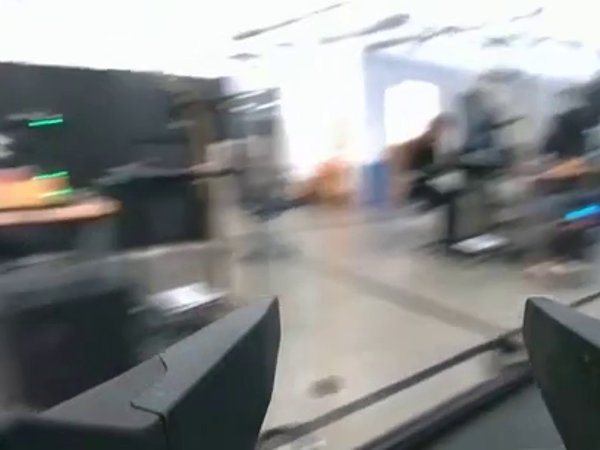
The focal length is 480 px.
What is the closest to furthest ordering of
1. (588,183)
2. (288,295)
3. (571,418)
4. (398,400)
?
(571,418)
(398,400)
(288,295)
(588,183)

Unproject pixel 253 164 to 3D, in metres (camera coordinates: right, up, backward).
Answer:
(-0.381, 0.508, -4.137)

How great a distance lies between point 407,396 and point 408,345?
0.487 m

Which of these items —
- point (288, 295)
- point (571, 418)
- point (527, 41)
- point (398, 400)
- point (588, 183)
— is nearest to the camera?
point (571, 418)

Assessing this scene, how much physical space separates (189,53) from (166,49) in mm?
191

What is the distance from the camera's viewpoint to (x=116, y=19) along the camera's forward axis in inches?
141.98

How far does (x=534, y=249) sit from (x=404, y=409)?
9.019ft

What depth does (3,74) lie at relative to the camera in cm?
304.9

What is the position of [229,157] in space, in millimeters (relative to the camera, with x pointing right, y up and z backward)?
(-541, 533, -3896)

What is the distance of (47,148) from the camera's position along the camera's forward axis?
310.6 cm

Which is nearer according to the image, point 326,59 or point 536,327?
point 536,327

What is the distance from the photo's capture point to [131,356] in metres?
2.267

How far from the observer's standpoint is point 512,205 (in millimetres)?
4095

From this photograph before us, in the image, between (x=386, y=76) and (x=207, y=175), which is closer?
(x=207, y=175)

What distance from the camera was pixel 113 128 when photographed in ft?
10.857

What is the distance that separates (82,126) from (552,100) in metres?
3.963

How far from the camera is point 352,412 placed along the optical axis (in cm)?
201.2

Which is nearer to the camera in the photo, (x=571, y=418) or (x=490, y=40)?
(x=571, y=418)

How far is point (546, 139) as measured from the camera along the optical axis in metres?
3.982

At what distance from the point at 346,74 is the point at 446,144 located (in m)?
1.296

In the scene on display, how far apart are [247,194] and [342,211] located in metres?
1.392

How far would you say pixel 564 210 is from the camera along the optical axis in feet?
13.081

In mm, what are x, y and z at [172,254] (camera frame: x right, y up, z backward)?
(-906, -215, -3598)
